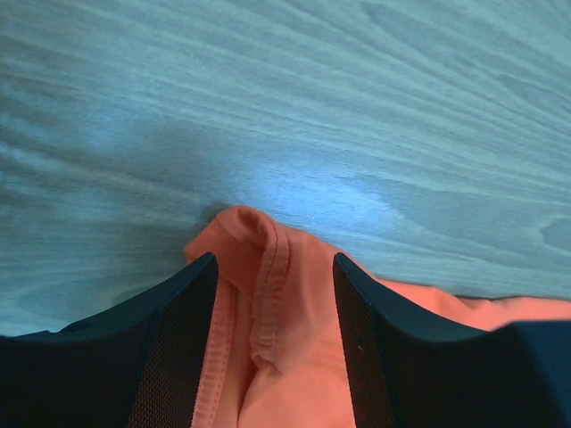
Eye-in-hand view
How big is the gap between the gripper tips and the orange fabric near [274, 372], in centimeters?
~6.3 centimeters
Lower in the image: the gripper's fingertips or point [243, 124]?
the gripper's fingertips
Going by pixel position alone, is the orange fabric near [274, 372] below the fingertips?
yes
